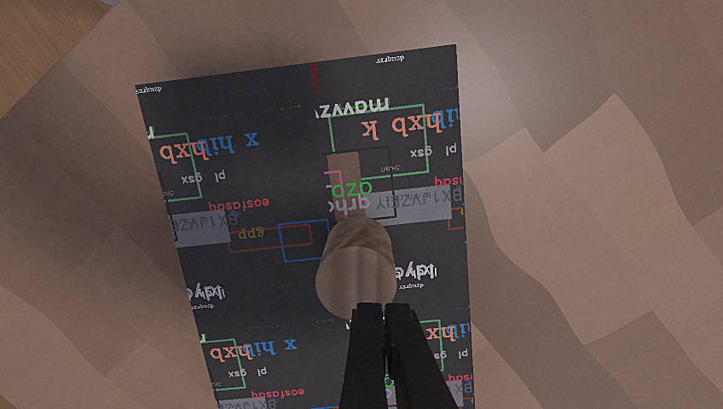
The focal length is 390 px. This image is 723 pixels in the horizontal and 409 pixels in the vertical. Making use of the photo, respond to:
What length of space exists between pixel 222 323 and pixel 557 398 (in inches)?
7.55

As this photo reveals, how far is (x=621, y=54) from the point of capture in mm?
175

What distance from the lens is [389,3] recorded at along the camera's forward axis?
17.2cm

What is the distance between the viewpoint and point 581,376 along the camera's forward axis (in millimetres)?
219

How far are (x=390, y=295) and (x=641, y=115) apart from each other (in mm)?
151

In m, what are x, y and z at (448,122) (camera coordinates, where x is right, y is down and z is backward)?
(0.034, -0.032, -0.152)

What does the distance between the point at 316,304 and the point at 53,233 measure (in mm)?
148

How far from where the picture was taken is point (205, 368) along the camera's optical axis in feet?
0.731

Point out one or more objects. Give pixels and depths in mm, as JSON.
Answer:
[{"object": "book", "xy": [282, 202], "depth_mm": 162}, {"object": "cylinder", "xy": [355, 267], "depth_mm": 128}]

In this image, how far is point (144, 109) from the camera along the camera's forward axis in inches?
6.03

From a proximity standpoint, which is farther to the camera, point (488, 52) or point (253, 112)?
point (488, 52)

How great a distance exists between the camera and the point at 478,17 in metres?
0.172

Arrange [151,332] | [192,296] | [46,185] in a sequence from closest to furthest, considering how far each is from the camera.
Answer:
[192,296] < [46,185] < [151,332]

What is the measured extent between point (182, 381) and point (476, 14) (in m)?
0.250

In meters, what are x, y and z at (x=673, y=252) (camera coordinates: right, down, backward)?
(0.161, 0.025, -0.199)

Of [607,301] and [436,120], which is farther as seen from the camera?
[607,301]

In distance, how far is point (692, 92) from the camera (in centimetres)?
17.9

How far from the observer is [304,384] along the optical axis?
18.5 cm
